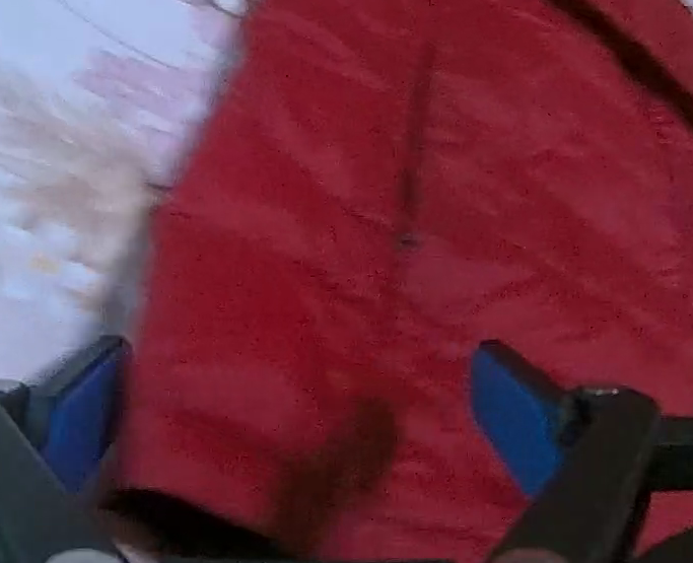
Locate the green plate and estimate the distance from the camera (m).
No green plate in this image.
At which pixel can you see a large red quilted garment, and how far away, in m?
(x=460, y=137), 0.250 metres
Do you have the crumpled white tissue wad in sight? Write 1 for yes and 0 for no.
0
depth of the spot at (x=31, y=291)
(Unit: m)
0.143
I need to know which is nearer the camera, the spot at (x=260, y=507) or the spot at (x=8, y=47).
spot at (x=260, y=507)
